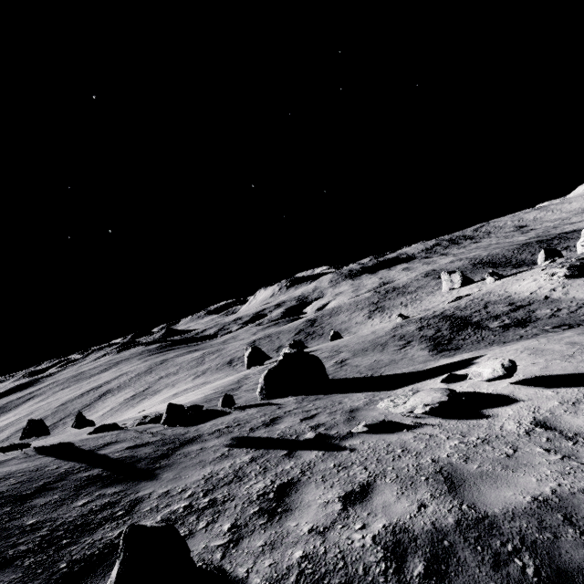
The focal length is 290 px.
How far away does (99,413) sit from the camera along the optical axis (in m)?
63.0

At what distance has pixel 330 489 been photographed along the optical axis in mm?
3812

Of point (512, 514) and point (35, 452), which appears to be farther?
point (35, 452)

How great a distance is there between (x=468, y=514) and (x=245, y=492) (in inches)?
110

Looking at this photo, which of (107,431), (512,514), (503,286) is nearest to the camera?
(512,514)

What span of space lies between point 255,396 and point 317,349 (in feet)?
48.0

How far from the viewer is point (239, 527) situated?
10.8ft

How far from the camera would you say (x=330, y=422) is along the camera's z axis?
6.90 metres

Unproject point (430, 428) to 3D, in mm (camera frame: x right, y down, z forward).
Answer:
(2587, 2553, 5465)

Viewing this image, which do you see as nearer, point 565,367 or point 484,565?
point 484,565

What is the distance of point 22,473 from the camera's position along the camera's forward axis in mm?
5727

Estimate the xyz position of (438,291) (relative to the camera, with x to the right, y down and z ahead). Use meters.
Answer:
(36.33, -0.11, 72.44)

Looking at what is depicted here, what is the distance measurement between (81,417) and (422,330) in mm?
21857

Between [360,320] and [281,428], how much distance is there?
65.9 meters

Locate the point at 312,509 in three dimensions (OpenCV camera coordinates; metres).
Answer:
(0.24, 2.55, 3.42)

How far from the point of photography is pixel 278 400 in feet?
37.0

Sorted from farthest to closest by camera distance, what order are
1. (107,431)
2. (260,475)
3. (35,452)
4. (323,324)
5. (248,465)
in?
(323,324) → (107,431) → (35,452) → (248,465) → (260,475)

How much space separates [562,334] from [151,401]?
193 feet

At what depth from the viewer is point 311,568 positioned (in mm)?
2559

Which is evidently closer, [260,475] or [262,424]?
[260,475]

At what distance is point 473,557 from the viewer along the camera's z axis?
2459 millimetres

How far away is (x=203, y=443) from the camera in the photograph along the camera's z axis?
22.2 feet

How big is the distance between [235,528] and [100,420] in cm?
6906
